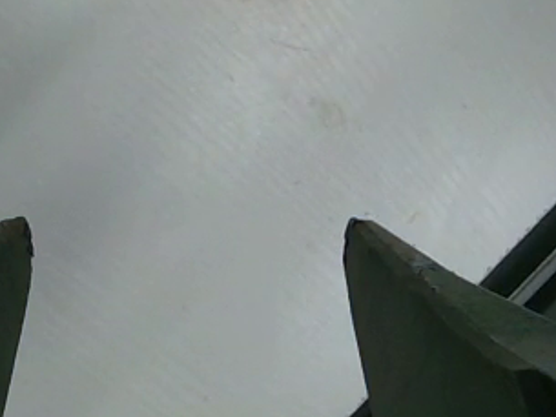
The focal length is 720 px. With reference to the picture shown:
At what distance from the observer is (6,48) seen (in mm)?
229

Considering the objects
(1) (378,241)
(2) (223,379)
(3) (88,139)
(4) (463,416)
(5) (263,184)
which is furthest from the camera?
(2) (223,379)

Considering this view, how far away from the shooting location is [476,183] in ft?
1.056

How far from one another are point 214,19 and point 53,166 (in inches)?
3.09

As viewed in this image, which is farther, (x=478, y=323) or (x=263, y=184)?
(x=263, y=184)

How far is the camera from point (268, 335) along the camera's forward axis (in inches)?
12.11

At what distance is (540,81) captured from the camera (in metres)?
0.317

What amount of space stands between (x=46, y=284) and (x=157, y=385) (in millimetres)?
66

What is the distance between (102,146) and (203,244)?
0.188 feet

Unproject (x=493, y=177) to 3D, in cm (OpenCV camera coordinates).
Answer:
(9.3, -1.4, 32.5)

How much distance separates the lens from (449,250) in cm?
32.9

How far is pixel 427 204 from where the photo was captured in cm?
31.6

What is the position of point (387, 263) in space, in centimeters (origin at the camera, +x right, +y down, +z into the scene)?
(1.8, 0.9, 12.5)

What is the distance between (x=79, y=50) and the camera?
0.783 feet

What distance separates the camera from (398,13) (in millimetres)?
281

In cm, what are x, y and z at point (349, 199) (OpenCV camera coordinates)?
(2.8, -0.4, 30.0)

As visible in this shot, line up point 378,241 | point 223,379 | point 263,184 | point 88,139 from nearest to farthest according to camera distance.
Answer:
point 378,241 < point 88,139 < point 263,184 < point 223,379

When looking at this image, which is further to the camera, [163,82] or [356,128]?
[356,128]

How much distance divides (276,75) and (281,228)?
63mm

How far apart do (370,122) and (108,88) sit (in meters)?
0.107

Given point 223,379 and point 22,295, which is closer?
point 22,295

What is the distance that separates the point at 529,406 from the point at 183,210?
0.688ft

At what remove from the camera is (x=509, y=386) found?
7.8 centimetres
